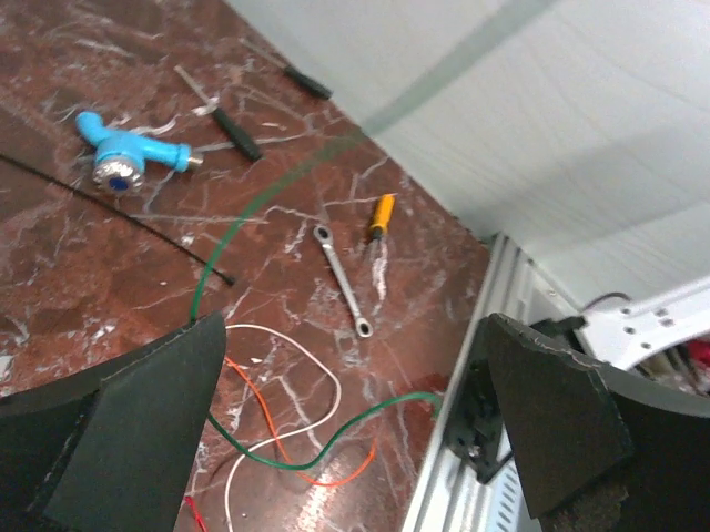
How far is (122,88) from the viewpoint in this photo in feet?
1.459

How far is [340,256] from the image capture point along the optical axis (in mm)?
499

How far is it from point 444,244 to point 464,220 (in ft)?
0.474

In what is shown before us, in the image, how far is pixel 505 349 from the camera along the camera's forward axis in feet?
0.404

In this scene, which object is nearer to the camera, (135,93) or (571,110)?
(135,93)

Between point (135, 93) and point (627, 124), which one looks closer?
point (135, 93)

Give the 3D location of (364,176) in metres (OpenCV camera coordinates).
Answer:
(0.011, -0.125, 0.599)

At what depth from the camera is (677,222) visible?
0.611 metres

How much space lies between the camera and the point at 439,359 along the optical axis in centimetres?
50.6

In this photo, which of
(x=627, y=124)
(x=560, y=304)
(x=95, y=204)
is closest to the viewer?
(x=95, y=204)

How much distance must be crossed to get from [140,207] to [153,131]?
3.90 inches

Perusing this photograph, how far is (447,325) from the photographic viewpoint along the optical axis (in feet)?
1.783

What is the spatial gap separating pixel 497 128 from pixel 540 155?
76mm

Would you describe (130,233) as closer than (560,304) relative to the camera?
Yes

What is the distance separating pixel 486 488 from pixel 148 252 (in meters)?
0.407

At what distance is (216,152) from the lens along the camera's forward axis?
0.473m

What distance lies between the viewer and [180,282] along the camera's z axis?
1.239 feet

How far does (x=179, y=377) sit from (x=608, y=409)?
0.318ft

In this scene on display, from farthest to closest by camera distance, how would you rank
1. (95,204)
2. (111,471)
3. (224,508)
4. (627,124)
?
(627,124)
(95,204)
(224,508)
(111,471)

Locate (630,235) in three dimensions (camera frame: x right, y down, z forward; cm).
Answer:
(41.4, -4.8, 65.0)

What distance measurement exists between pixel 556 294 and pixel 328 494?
1.772ft

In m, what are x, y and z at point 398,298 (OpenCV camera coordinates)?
(0.051, 0.037, 0.519)

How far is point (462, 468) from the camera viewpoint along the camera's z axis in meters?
0.447
